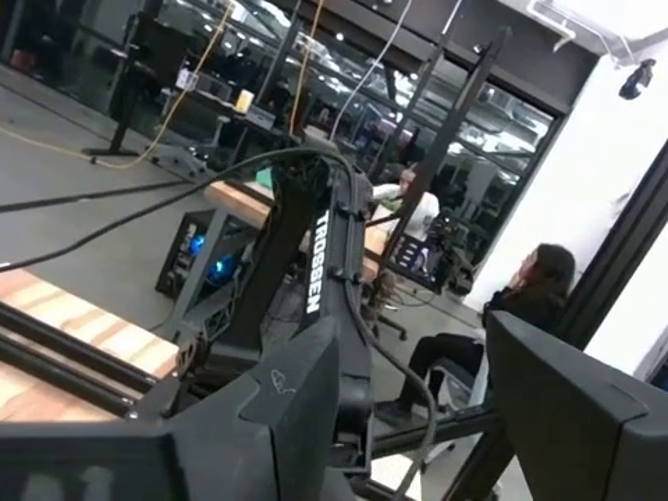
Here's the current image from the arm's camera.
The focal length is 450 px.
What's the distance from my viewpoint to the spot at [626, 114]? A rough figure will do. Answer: Depth: 377 cm.
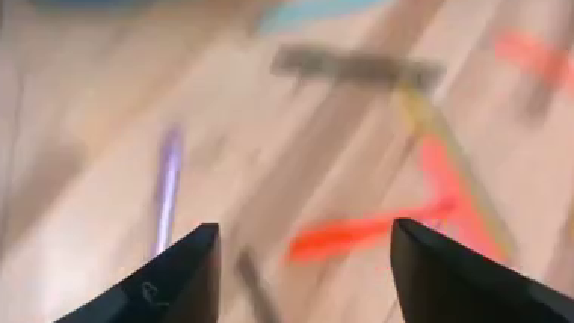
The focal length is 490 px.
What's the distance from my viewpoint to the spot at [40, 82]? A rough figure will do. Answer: Depth: 33 cm.
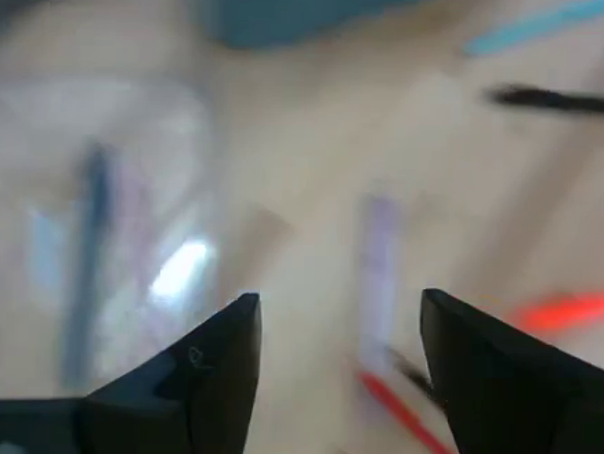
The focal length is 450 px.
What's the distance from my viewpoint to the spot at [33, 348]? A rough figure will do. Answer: Depth: 24 cm.
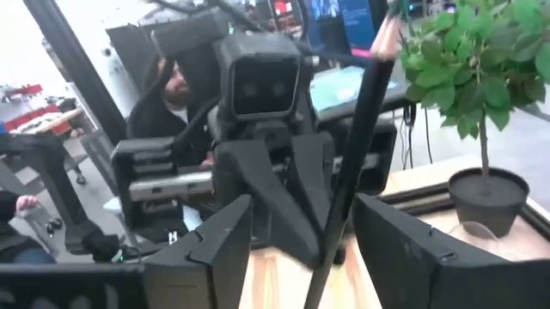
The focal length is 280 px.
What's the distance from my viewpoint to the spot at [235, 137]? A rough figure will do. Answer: Depth: 18 cm.
